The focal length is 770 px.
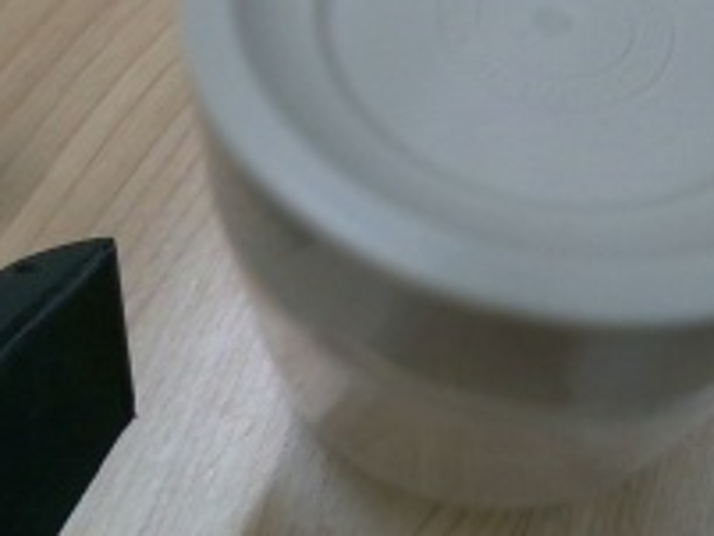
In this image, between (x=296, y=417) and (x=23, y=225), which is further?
(x=23, y=225)

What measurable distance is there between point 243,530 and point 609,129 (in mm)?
97

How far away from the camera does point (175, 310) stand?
15.6 cm

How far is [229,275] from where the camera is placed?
160 millimetres

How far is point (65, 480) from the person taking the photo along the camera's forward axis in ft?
0.269

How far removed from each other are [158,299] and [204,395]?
0.023 m

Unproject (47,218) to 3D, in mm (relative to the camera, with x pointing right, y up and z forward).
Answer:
(-65, 11, 167)

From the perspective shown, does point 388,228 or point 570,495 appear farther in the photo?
point 570,495

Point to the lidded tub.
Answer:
[570,133]

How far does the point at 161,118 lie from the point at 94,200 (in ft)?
0.082

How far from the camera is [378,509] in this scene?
0.449 feet

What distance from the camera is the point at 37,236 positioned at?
0.165 metres

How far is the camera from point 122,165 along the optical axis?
0.568 feet

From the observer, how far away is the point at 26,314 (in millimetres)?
76

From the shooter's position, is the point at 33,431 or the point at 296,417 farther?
the point at 296,417

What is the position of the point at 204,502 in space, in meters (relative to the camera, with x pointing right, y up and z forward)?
(-0.026, -0.041, 0.139)

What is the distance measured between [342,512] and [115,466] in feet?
0.136

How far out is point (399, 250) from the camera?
63 millimetres
